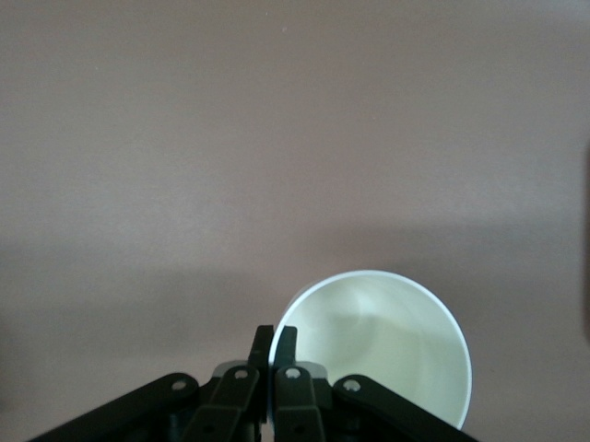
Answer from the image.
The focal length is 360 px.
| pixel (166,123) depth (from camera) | 32.6 cm |
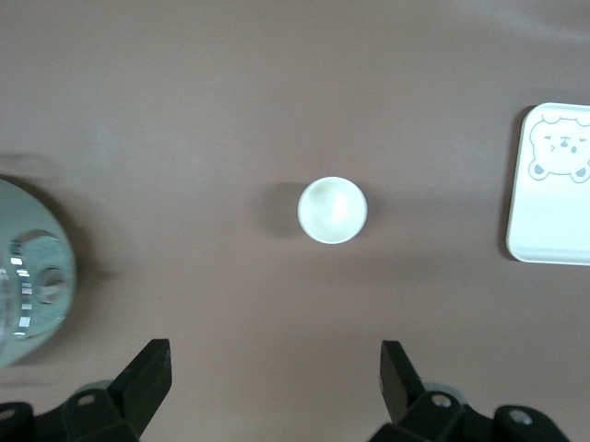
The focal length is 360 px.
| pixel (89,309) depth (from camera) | 49.6 cm |
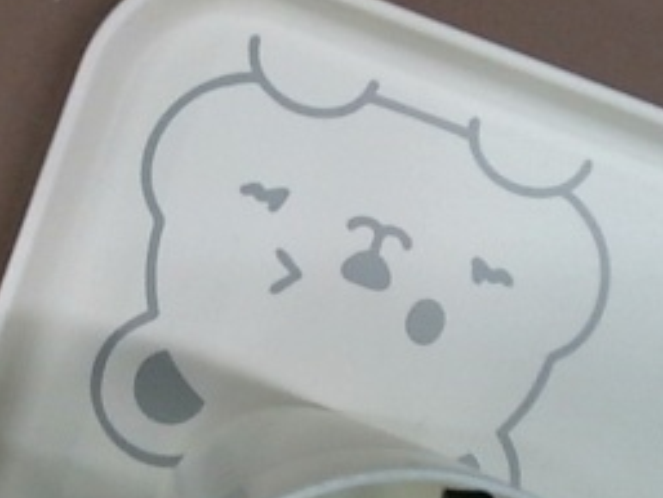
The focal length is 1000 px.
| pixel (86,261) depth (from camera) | 20.1 cm |
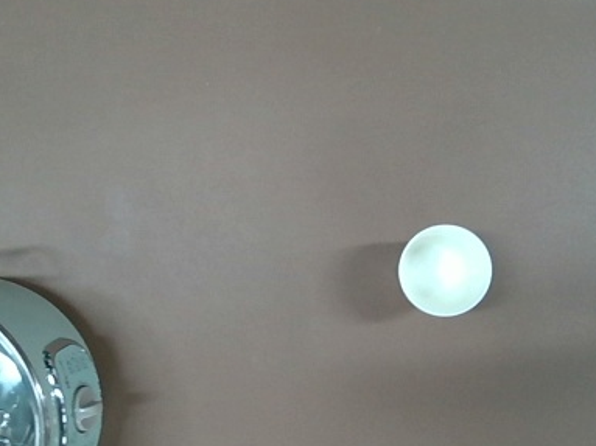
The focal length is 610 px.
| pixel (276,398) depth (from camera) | 58.9 cm |
